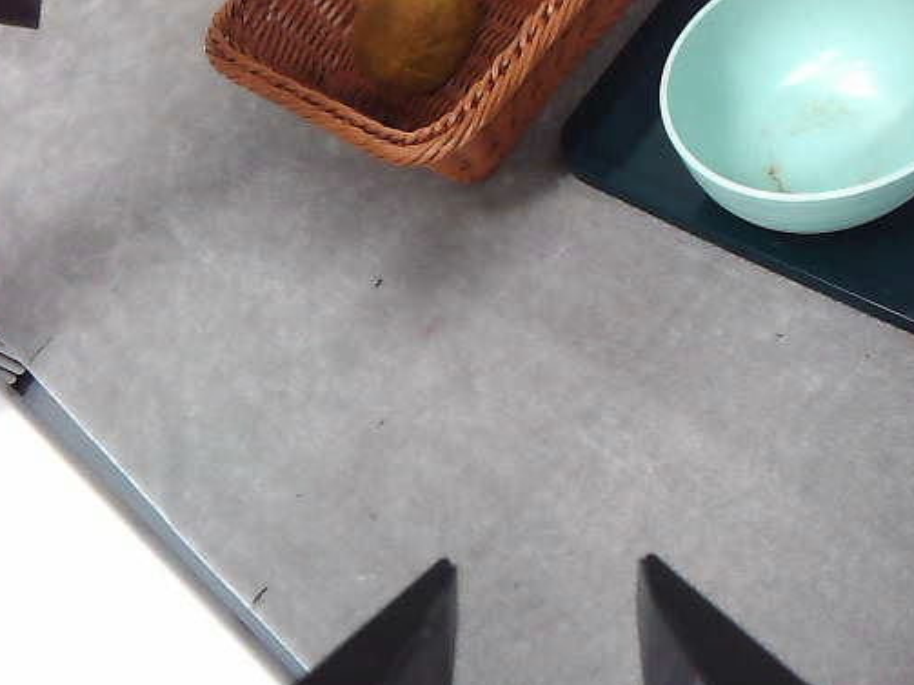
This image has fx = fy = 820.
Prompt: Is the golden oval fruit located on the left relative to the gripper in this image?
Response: Yes

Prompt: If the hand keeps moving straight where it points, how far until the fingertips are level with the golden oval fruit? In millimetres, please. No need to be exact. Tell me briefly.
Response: 332 mm more.

